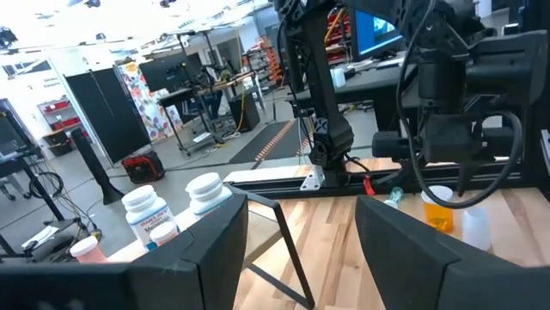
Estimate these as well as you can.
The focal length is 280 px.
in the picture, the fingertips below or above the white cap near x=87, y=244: above
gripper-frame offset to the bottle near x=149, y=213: 17 centimetres to the left, then 13 centimetres down, then 20 centimetres forward
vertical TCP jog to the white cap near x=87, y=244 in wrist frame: 15 centimetres down
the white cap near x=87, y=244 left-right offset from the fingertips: 23 centimetres to the left
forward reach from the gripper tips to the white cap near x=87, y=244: 17 centimetres
